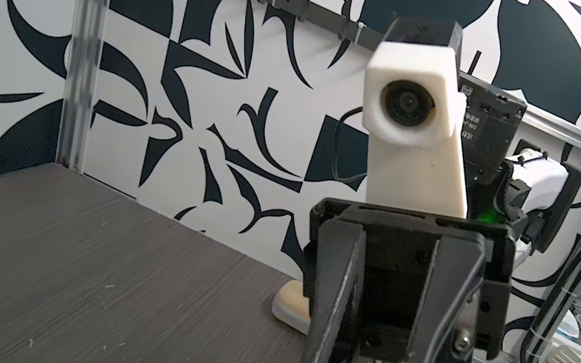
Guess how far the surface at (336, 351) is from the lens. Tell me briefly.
The surface at (336, 351) appears at a camera distance of 13.6 cm.
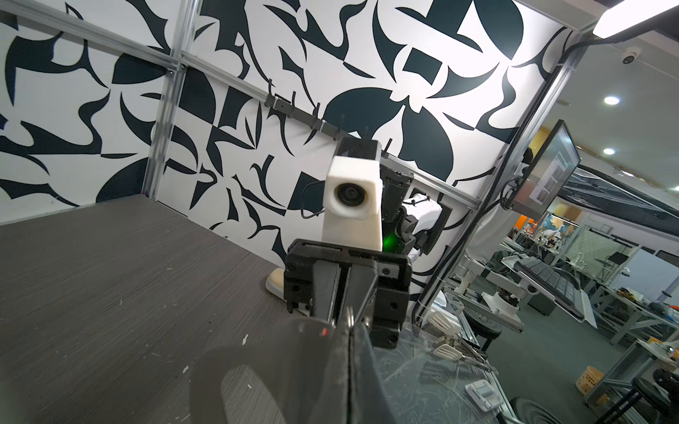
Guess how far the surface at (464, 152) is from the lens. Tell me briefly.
The surface at (464, 152) appears at a camera distance of 70.7 cm.
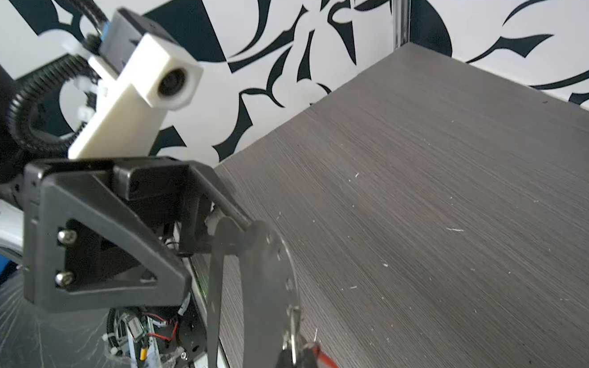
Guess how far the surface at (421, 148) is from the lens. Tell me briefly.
The surface at (421, 148) appears at a camera distance of 56.4 cm.
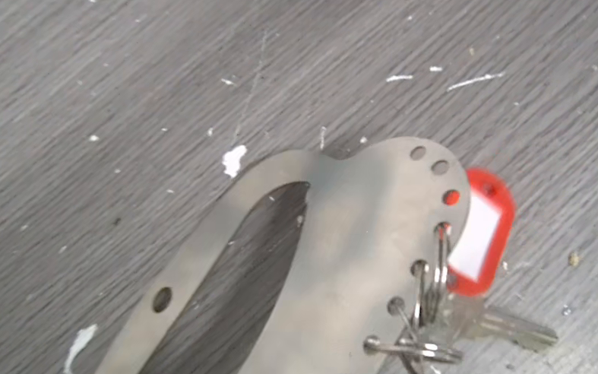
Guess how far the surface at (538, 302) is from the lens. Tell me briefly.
The surface at (538, 302) appears at a camera distance of 16.5 cm.
